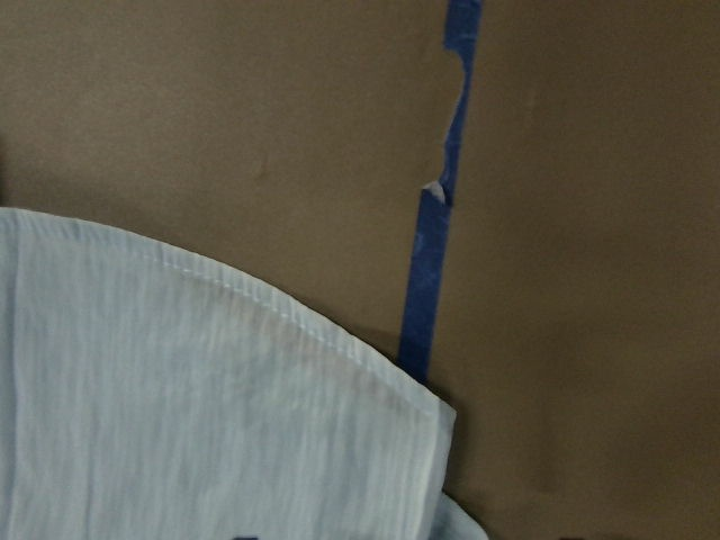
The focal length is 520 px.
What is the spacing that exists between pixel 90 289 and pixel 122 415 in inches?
1.79

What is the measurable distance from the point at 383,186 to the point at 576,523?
0.118 metres

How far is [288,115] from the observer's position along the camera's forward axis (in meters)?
0.169

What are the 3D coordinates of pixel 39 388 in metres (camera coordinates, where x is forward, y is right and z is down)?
(0.186, -0.115, 0.043)

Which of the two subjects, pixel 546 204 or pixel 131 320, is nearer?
pixel 546 204

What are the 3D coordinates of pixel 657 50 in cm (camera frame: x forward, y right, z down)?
(14.7, 8.4, -6.2)

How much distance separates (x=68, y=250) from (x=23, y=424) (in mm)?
65

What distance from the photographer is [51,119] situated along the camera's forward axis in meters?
0.187

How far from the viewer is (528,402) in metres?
0.158

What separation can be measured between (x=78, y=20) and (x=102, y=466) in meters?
0.157

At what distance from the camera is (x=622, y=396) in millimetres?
152

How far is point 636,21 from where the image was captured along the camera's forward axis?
0.148 meters

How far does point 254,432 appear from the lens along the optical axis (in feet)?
0.555

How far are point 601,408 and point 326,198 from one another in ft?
0.344

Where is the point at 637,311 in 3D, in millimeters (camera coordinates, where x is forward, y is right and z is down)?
(151, 80, 12)

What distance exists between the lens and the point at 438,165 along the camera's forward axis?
0.160 m

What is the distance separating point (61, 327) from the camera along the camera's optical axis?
7.26 inches

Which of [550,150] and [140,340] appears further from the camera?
[140,340]

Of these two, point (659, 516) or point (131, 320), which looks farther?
point (131, 320)

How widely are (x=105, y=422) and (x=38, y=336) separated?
39mm

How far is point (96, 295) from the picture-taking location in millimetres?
183
